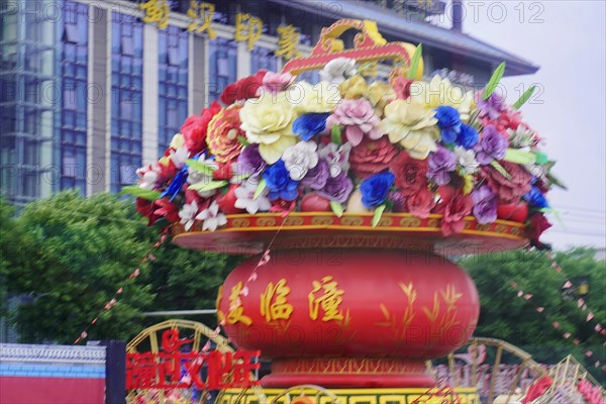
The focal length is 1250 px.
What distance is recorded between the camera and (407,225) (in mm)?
11188

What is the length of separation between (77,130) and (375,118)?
36667 mm

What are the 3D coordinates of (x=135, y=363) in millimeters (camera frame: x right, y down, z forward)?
(-1541, 1485, 11531)

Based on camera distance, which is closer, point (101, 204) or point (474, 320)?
point (474, 320)

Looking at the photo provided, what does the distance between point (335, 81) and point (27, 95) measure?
32.5 m

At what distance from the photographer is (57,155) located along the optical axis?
45312mm

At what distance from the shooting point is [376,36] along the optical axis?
12250 mm

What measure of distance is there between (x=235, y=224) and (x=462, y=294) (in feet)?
7.50

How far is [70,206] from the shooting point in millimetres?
30281

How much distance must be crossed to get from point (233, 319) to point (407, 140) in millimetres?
2427

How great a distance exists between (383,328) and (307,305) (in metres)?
0.72

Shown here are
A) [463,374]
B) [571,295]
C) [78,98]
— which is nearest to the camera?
[463,374]

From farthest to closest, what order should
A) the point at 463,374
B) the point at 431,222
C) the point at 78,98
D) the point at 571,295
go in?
the point at 78,98 → the point at 571,295 → the point at 463,374 → the point at 431,222

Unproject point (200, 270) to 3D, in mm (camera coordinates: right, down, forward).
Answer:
(-2593, 1724, 31625)

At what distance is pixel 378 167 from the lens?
11.2 metres

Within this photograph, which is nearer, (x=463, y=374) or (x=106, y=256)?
(x=463, y=374)

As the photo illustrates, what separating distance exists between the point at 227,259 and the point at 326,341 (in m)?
21.4

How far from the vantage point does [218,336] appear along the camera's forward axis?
12773 mm

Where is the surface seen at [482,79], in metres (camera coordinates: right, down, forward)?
(9.27, -6.35, 64.69)

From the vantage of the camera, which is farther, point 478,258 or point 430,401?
point 478,258

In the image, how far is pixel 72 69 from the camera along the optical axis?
46906 millimetres

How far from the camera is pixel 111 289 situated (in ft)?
93.9

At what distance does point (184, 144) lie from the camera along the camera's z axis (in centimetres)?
1224
